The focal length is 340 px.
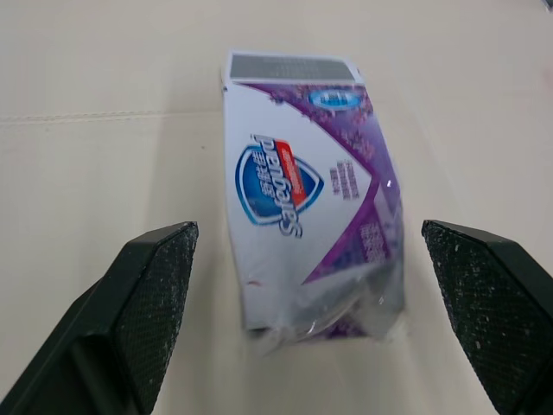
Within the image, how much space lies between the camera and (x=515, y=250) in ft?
0.236

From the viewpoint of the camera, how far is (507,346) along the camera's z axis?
0.216 feet

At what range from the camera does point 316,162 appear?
0.113m

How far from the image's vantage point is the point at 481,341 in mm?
74

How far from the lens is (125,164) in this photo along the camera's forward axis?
0.132 metres

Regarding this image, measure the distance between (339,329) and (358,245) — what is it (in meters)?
0.025

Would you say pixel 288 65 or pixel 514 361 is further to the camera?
pixel 288 65

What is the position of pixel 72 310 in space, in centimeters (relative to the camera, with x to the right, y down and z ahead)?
(-3.8, 1.9, 6.1)

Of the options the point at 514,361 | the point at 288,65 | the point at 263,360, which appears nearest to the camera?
the point at 514,361

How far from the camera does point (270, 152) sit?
4.43 inches

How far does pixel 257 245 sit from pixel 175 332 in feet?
0.104

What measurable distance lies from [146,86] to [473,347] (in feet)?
0.512

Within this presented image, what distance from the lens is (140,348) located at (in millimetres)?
64

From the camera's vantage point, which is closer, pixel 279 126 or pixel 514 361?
pixel 514 361

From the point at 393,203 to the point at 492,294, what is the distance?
0.045m

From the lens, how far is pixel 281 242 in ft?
0.329

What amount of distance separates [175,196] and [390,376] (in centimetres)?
9.4

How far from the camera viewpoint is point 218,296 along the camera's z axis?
0.109 m

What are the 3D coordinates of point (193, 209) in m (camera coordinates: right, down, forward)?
(-0.031, 0.000, 0.126)

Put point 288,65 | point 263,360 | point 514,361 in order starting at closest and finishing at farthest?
1. point 514,361
2. point 263,360
3. point 288,65

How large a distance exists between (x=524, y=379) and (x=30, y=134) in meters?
0.177

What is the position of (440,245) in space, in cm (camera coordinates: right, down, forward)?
(4.5, 1.0, 9.3)

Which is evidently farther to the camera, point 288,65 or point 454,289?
point 288,65
